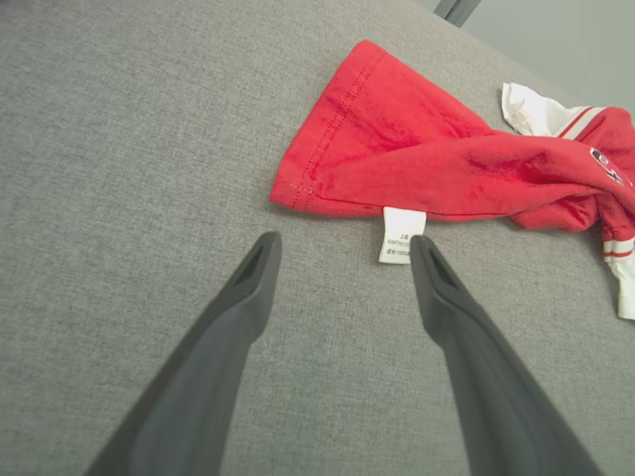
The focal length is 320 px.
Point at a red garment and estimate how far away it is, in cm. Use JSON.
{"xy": [407, 172], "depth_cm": 17.6}
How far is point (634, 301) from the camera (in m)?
0.240
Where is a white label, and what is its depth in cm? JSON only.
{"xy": [404, 220], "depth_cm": 17.4}
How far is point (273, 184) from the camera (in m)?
0.169
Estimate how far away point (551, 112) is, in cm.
29.8
